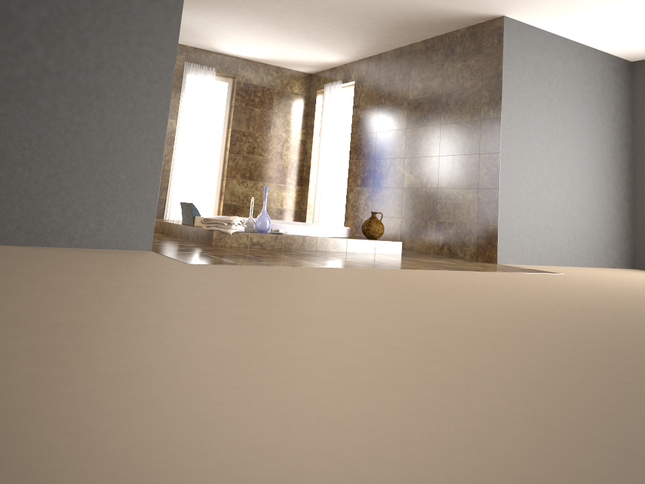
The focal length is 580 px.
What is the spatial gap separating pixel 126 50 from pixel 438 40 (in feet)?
13.0

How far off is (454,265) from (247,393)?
13.0ft

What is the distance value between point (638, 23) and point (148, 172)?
16.4 ft

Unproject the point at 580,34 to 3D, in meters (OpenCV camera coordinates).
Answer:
(2.84, -2.23, 5.98)

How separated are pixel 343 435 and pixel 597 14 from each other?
5727mm

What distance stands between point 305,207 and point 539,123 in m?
3.85

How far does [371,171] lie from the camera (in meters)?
7.42

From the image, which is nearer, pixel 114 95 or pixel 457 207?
pixel 114 95

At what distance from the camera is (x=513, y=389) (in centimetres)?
135

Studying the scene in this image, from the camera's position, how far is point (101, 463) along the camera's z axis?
824mm

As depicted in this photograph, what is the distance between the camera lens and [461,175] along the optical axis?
610 centimetres

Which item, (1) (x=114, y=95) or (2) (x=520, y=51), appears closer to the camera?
(1) (x=114, y=95)

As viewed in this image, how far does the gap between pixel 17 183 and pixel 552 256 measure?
5024mm

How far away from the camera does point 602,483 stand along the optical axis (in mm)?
909

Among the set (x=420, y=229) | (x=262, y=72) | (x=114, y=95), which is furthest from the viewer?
(x=262, y=72)

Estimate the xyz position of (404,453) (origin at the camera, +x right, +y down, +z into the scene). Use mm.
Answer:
(122, 305, 951)

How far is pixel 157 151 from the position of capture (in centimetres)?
385

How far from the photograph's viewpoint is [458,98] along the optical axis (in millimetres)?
6136

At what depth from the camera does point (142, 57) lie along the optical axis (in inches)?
147

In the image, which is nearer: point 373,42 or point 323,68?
point 373,42

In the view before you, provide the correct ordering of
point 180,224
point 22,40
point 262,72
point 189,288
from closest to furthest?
point 189,288
point 22,40
point 180,224
point 262,72

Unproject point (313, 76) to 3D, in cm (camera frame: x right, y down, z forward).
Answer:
(-14, -257, 875)

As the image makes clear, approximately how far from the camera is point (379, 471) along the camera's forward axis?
878mm
